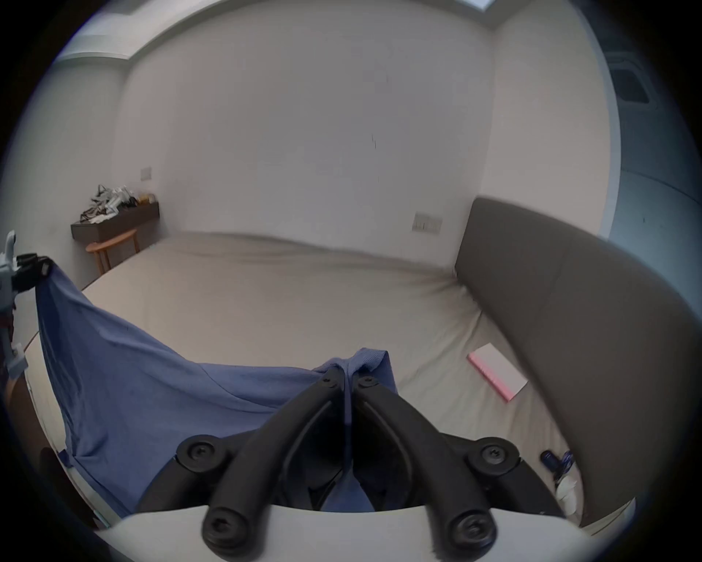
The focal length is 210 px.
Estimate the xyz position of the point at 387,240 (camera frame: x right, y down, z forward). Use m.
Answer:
(0.215, -0.246, 1.214)

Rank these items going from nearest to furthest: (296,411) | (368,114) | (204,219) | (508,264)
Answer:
(296,411) < (508,264) < (368,114) < (204,219)

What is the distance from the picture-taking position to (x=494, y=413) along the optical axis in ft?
1.275

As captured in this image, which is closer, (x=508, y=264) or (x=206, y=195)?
(x=508, y=264)

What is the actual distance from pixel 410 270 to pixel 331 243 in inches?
19.32

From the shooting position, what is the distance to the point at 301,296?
755 millimetres

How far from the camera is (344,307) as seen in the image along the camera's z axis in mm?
733

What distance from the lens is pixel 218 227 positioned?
3.955 ft

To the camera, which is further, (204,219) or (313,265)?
(204,219)

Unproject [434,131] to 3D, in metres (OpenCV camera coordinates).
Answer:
(0.466, -0.835, 0.897)

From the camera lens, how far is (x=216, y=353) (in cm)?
45.2

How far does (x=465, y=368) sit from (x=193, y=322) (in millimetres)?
853

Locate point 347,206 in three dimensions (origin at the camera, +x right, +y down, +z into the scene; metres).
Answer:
(-0.023, -0.427, 1.132)

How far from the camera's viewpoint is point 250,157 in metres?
0.998

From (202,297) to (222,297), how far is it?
0.273 feet

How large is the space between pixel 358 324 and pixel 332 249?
0.663 m

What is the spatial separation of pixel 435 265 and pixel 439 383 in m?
0.929

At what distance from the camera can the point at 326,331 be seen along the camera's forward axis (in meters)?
0.612

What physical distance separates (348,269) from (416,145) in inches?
31.02

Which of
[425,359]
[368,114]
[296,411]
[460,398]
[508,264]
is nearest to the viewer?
[296,411]

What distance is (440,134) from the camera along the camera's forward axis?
903 millimetres

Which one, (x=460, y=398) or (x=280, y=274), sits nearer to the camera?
(x=460, y=398)

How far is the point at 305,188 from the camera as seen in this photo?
1091 mm
